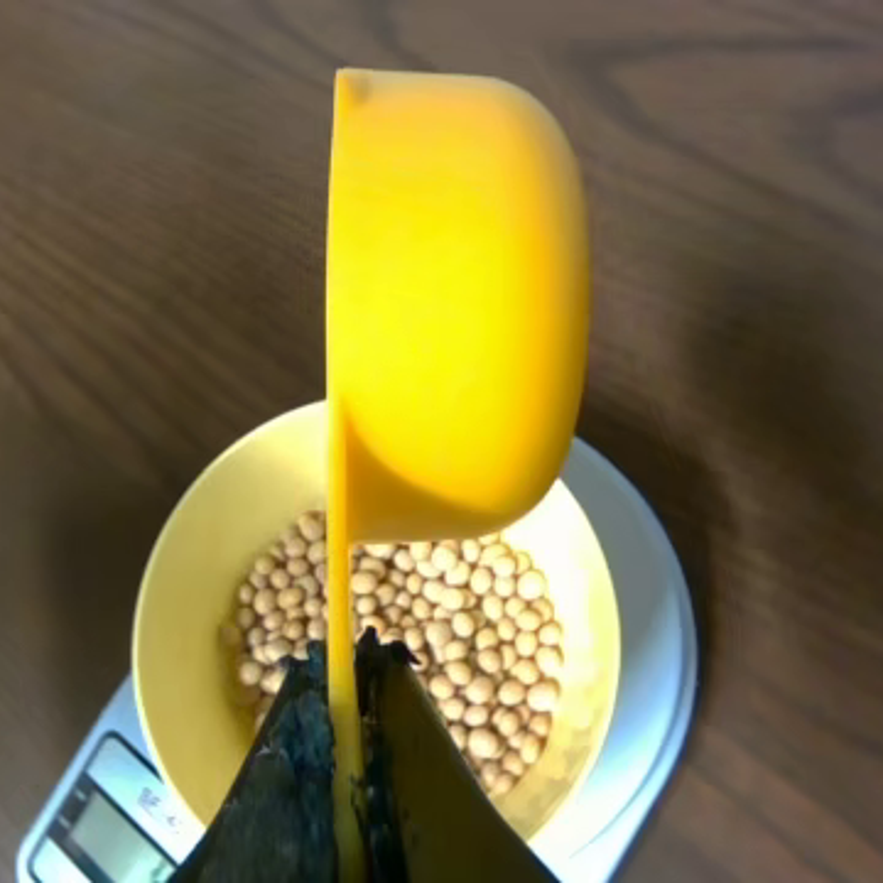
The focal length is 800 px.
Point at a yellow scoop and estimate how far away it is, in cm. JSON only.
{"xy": [457, 204], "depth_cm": 9.4}
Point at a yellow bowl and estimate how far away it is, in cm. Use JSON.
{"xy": [261, 486], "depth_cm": 22.7}
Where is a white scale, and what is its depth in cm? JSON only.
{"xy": [114, 835], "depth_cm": 25.4}
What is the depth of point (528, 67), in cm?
33.8
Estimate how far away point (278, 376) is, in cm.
31.9
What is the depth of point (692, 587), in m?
0.25
